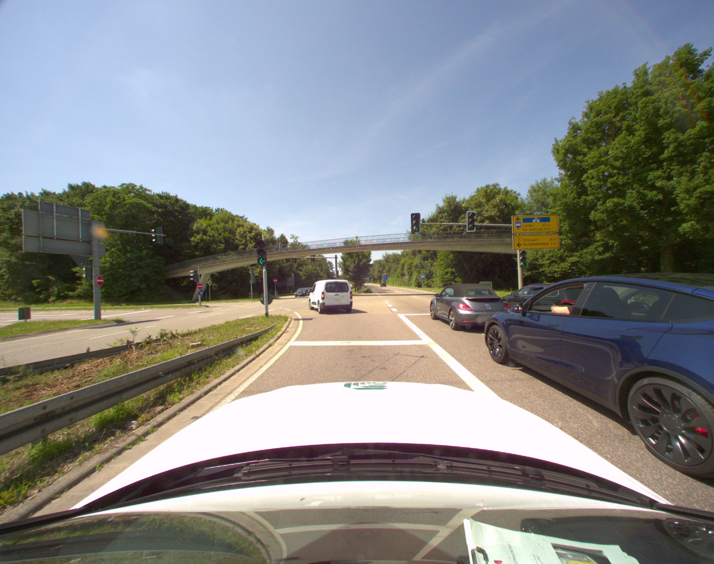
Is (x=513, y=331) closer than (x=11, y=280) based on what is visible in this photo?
Yes

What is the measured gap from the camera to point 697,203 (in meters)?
13.9

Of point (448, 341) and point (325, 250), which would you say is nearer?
point (448, 341)

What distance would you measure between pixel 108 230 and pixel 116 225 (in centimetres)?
3145

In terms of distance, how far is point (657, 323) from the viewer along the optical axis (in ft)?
7.92

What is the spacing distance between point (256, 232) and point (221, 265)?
15868 millimetres

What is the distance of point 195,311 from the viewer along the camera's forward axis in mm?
21800

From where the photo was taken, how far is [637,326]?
2576 mm

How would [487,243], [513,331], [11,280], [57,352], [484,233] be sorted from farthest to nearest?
[11,280], [484,233], [487,243], [57,352], [513,331]

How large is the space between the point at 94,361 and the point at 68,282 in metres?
59.8

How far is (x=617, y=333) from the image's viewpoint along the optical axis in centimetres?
268

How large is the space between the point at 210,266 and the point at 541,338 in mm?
46146

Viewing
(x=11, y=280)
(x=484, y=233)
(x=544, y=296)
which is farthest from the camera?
(x=11, y=280)

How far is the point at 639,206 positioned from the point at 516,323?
21408mm

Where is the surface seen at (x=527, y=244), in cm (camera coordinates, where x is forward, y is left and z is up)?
(1798, -1115, 238)

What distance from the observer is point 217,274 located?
45172 mm

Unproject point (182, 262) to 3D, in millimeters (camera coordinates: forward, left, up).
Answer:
(49782, 33463, 3254)

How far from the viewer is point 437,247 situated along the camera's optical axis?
31.1 m

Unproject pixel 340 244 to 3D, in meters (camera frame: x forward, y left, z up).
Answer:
(37.15, 3.00, 4.88)

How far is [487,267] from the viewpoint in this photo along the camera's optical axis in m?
46.1

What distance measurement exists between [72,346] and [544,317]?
12671mm

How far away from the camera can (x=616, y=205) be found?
1561 cm

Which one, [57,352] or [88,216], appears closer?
[57,352]
